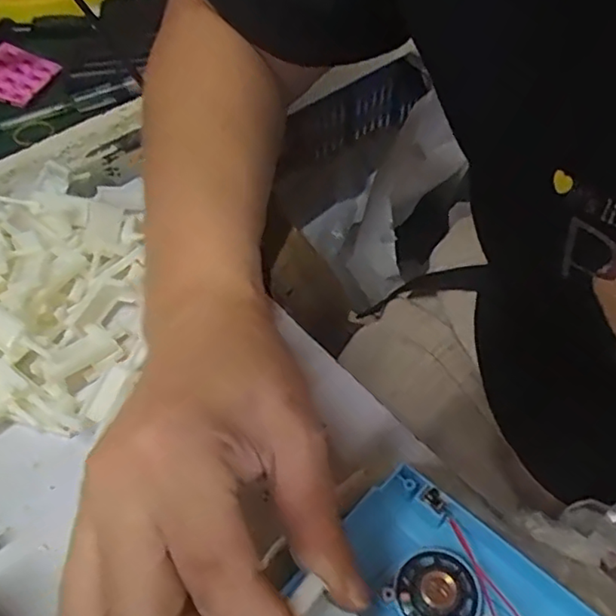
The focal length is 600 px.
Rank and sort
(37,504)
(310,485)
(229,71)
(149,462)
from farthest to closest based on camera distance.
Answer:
(229,71) → (37,504) → (310,485) → (149,462)

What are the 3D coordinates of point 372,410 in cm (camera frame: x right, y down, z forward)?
(3.3, 5.3, 30.7)

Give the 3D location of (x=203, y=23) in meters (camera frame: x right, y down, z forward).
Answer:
(-0.054, -0.146, 0.314)

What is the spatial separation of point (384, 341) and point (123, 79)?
292 millimetres

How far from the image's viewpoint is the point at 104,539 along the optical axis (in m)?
0.168

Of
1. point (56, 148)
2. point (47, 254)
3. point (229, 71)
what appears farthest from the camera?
point (56, 148)

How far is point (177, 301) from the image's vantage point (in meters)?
0.225

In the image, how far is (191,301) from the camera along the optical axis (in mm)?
226

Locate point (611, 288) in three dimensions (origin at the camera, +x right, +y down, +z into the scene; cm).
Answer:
(9.8, -0.6, 19.7)

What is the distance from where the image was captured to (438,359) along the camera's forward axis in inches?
15.31

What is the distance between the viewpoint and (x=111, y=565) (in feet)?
0.546

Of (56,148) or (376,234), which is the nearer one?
(56,148)

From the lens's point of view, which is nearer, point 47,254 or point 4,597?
point 4,597

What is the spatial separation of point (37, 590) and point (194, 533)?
144 mm

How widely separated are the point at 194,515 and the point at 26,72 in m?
0.472

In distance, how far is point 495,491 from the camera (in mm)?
355

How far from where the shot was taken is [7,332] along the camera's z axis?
304 mm

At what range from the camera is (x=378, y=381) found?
0.396 m

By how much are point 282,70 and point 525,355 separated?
0.797 ft

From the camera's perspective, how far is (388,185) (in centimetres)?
52.6

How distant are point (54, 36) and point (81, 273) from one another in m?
0.341

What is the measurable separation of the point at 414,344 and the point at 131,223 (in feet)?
0.648

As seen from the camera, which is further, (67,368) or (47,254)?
(47,254)
